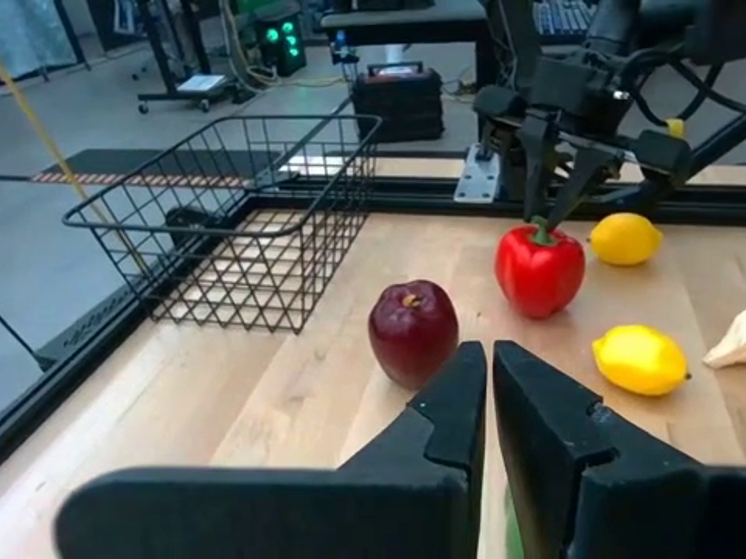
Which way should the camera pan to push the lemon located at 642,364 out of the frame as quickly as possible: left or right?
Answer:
Left.
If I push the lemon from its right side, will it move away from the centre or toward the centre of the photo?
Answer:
Toward the centre.
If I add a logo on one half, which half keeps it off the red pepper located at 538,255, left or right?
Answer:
Left.
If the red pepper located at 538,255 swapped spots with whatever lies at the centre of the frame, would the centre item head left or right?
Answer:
Right.
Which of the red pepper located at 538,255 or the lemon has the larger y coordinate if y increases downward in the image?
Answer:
The lemon.
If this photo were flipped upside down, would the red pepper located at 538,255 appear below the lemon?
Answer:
Yes.
